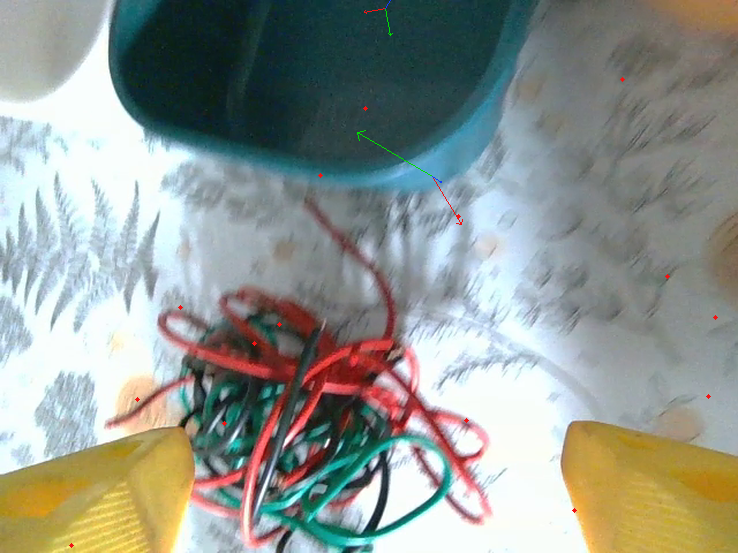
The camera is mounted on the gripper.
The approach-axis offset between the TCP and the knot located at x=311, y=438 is 53 millimeters.
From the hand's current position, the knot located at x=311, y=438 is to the left.
